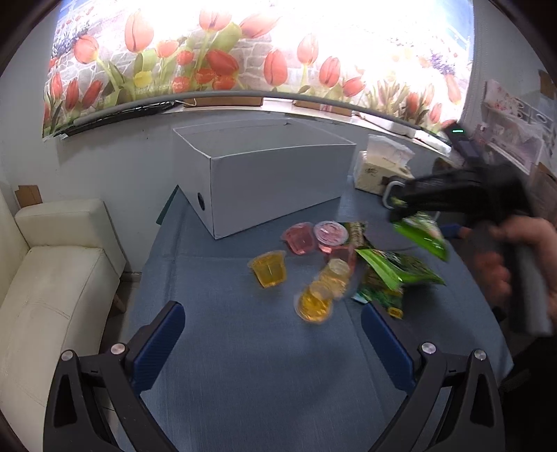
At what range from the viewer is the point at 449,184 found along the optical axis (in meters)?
0.137

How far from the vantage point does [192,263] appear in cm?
26.3

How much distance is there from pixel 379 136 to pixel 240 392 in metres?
0.526

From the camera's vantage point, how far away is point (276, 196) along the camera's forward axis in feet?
1.043

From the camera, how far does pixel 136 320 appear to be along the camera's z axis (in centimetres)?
19.1

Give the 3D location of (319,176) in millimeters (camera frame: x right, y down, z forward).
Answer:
(76, -110, 352)

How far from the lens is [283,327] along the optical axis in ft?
0.702

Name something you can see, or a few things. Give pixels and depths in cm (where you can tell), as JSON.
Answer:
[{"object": "blue cloth worktop", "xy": [251, 364], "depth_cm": 17.9}, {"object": "white padded seat", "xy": [52, 278]}, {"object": "big white cardboard box", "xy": [264, 177], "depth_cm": 28.0}]

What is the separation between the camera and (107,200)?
0.581 metres

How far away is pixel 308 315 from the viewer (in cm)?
22.5

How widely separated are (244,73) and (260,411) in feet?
2.009

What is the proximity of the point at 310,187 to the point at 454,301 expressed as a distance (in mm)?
321

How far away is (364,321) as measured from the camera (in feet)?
0.336

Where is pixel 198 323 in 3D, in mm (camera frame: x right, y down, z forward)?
(-81, 87, 204)

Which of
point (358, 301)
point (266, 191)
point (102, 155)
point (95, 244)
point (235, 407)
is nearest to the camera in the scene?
point (235, 407)

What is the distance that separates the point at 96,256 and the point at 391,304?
32.80 inches

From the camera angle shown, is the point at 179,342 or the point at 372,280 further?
the point at 372,280

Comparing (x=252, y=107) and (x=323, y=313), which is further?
(x=252, y=107)
